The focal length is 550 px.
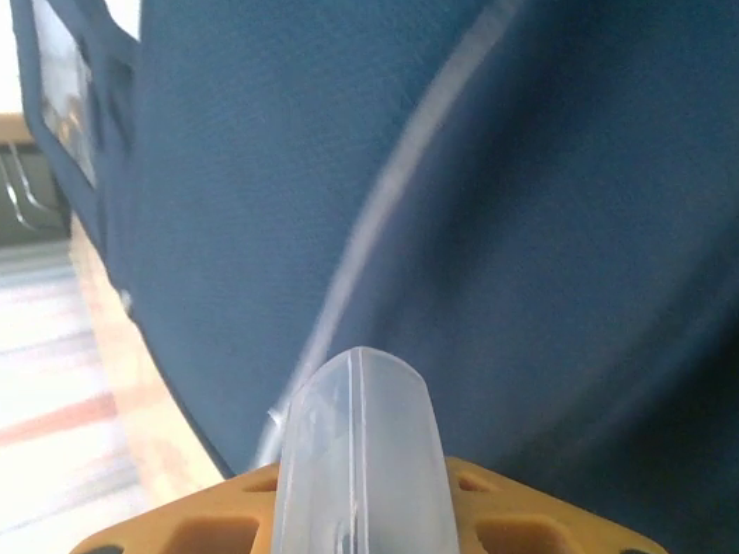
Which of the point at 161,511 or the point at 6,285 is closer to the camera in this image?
the point at 161,511

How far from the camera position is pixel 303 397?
0.08m

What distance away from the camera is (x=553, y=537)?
0.219 ft

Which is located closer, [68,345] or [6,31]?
[6,31]

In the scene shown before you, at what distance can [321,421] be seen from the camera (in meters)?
0.07

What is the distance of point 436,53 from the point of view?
0.10 metres

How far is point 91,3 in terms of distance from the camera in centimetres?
20.6

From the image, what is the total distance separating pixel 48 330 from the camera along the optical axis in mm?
797

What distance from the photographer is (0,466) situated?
70.3cm

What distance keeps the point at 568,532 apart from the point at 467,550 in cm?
1.3

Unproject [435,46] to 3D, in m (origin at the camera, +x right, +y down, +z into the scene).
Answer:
(0.011, -0.039, 0.095)

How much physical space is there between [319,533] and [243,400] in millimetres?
149

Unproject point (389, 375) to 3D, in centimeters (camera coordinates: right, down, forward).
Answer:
(0.3, 1.3, 7.3)

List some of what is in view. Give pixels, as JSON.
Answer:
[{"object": "clear case", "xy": [349, 415]}]

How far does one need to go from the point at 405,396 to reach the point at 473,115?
4.9 centimetres

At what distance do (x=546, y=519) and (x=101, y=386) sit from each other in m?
0.85

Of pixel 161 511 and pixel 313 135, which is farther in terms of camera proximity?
pixel 313 135

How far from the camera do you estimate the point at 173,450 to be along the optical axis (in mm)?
561
